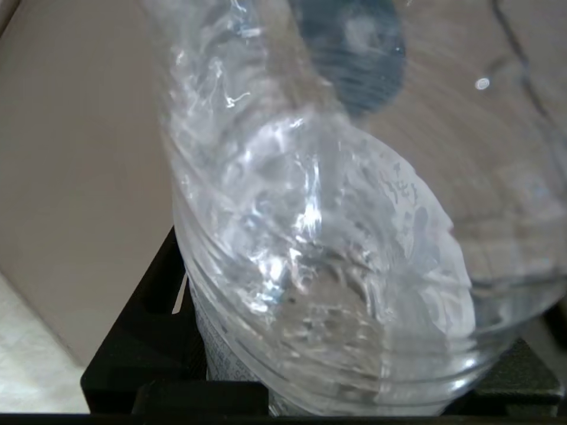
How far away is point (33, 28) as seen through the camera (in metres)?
0.302

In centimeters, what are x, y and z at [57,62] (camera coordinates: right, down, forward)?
(-19.0, -12.6, 31.2)

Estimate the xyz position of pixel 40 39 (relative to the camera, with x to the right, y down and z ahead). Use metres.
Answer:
(-0.201, -0.143, 0.305)

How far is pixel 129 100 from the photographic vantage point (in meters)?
0.307

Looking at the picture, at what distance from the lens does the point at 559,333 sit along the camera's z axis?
395 mm

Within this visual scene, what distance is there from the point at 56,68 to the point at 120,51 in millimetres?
75

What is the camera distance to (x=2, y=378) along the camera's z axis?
0.568 meters

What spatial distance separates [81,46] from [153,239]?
184 millimetres

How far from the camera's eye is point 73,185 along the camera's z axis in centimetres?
38.5

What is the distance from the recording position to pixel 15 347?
592 mm

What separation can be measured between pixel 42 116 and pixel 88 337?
336 mm

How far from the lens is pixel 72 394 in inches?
24.84

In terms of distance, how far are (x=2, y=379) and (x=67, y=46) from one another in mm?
545

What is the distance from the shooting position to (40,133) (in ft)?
1.190

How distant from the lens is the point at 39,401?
0.594 m

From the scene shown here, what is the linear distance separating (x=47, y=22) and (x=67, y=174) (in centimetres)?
14.5

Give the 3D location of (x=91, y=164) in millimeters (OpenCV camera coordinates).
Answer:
(-185, -46, 360)

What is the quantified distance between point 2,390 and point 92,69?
0.547 meters
